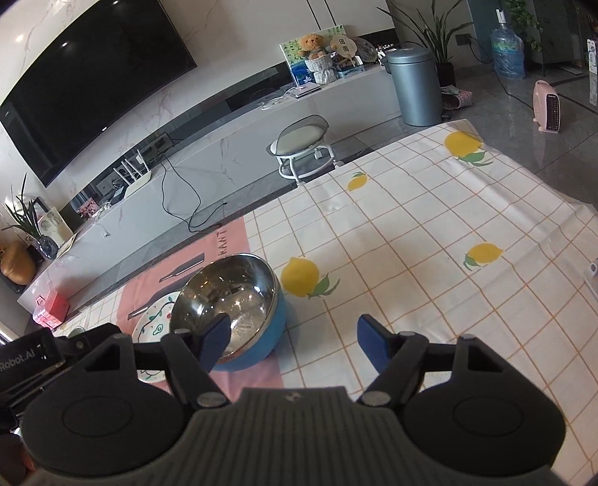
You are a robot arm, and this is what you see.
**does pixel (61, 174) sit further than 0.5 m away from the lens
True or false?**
True.

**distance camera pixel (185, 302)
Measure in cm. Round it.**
About 29 cm.

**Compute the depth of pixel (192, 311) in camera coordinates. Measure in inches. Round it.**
Estimated at 11 in.

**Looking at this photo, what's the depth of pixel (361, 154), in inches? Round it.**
It's roughly 49 in from the lens.

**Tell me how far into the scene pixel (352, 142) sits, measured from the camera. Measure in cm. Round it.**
Close to 135 cm.

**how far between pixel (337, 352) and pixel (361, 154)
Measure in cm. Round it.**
Straight line: 117 cm.

